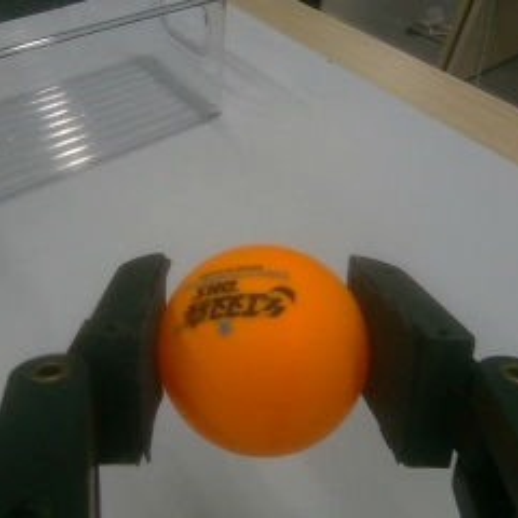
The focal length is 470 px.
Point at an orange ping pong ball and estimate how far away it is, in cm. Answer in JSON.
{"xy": [262, 350], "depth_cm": 7.2}
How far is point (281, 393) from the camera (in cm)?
7.2
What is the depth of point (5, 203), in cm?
24.1
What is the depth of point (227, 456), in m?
0.163
